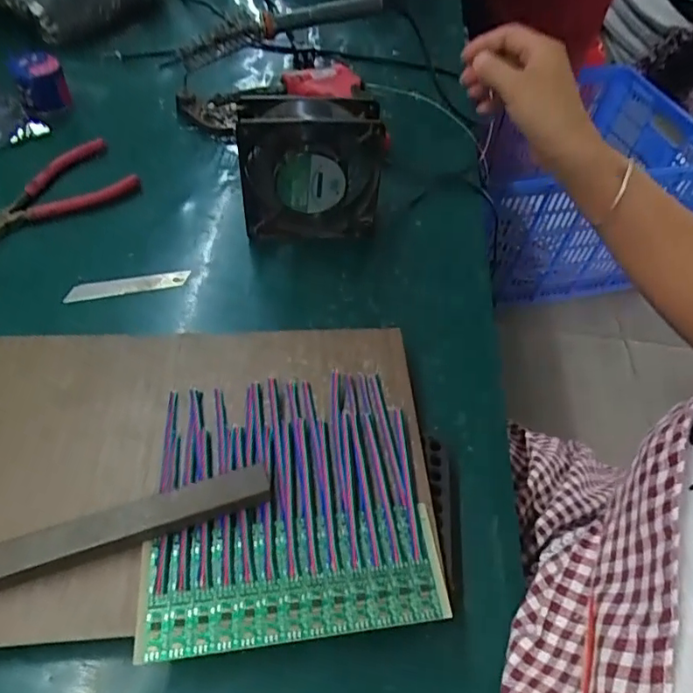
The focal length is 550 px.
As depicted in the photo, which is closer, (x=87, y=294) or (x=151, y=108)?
(x=87, y=294)

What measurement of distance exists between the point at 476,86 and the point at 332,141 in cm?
13.5

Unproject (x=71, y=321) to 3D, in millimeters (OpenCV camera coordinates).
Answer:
(-227, -21, 454)

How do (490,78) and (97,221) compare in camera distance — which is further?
(97,221)

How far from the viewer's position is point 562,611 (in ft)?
0.972

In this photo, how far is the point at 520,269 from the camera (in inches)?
54.37

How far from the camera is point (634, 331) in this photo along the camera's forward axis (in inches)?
59.02

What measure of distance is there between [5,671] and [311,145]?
406 mm

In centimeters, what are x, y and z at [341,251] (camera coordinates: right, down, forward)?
(-0.5, -9.1, 52.5)

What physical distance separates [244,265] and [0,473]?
258 millimetres

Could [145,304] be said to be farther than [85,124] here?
No

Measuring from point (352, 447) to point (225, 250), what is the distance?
0.808 ft

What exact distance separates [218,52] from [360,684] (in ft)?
2.029

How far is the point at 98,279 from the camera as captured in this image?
475 mm

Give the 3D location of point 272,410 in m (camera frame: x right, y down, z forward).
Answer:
(-0.049, 0.043, 0.365)

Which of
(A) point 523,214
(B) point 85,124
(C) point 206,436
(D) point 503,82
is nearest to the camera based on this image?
(C) point 206,436

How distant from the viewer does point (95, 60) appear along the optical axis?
0.672 metres

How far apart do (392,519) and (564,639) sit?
10.8 cm

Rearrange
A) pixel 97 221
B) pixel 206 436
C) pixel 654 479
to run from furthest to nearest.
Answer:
pixel 97 221 → pixel 206 436 → pixel 654 479

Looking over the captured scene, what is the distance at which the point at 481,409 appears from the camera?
1.419ft

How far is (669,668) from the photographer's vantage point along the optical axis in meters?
0.182

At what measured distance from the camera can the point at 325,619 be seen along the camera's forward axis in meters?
0.295

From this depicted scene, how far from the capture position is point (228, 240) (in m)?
0.522
